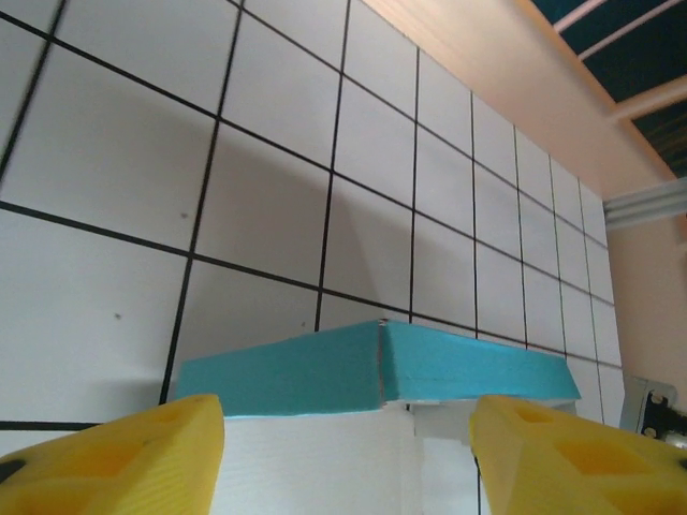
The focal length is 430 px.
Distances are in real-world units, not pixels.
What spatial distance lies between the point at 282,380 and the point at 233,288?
11.9 cm

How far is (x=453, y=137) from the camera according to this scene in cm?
47.8

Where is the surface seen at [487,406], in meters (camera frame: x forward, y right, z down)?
(0.086, 0.030, 0.030)

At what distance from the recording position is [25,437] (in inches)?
7.66

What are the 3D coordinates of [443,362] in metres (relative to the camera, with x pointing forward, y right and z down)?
(0.160, 0.039, 0.039)

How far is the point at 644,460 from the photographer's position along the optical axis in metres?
0.063

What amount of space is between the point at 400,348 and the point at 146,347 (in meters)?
0.158

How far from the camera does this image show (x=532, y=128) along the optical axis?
0.585 m

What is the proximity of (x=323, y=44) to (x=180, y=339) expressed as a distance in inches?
10.95

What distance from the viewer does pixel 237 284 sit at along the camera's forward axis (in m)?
0.277

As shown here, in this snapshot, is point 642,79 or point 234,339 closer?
point 234,339

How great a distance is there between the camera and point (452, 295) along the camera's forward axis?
0.421 m

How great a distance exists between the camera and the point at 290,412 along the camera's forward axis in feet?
0.525

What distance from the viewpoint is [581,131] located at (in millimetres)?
582

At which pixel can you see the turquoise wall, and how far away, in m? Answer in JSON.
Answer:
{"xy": [323, 370], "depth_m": 0.155}

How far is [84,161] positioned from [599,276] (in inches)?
28.25

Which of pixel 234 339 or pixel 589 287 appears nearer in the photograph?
pixel 234 339

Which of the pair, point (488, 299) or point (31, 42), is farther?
point (488, 299)
